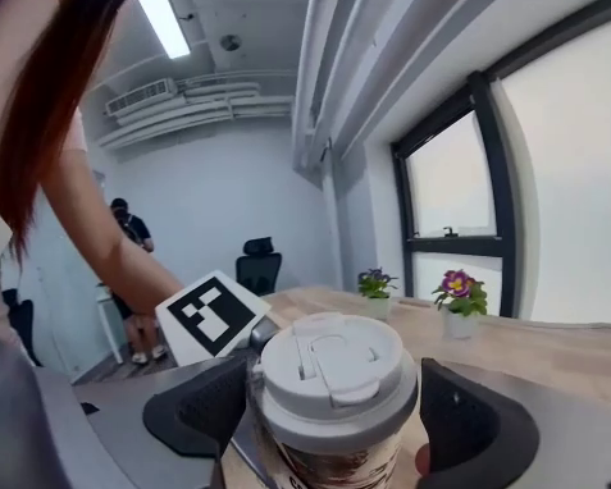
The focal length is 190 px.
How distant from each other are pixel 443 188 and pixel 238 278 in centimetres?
193.1

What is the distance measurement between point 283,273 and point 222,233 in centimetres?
93.7

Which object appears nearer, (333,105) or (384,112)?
(384,112)

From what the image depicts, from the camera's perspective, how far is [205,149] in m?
2.415

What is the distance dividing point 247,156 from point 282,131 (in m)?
0.581

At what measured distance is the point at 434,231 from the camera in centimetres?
121.7

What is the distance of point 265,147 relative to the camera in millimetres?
2476

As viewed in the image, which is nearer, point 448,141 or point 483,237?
point 483,237

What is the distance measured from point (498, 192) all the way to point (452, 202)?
395 millimetres

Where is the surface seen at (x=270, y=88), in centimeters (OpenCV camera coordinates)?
(-46.1, -194.0, 211.1)

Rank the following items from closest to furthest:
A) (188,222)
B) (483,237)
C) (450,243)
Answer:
1. (483,237)
2. (450,243)
3. (188,222)

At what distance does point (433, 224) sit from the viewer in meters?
1.227

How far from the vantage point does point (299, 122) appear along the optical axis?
4.894ft

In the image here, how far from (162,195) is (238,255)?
1369mm

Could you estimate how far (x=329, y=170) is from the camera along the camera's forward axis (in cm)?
209.5

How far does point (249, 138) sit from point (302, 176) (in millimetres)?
897

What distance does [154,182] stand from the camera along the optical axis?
232.5cm

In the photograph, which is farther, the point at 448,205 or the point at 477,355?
the point at 448,205

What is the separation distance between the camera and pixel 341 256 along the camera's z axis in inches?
83.79

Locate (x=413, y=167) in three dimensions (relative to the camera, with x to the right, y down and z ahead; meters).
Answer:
(0.829, -0.631, 1.356)

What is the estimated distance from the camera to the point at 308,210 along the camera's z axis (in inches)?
98.81

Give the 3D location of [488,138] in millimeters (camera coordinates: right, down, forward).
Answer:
(826, -525, 625)

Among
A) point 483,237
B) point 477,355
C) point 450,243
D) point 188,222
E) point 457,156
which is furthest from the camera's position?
point 188,222
